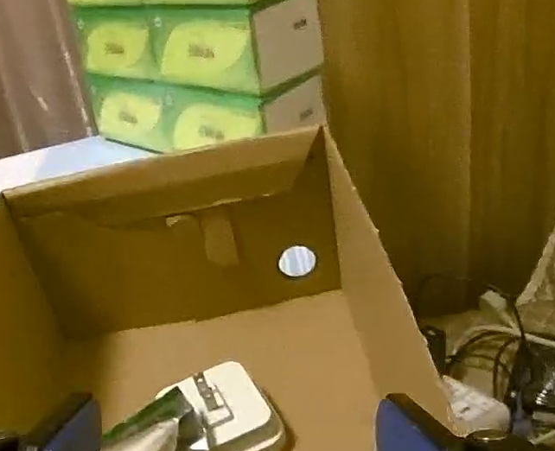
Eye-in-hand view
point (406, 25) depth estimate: 74.6 centimeters
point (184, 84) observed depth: 59.7 centimeters
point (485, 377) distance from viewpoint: 80.2 centimeters
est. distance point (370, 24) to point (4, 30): 107.9 centimeters
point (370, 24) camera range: 73.5 centimeters
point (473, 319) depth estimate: 90.1 centimeters
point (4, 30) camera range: 144.6 centimeters
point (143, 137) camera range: 67.8 centimeters
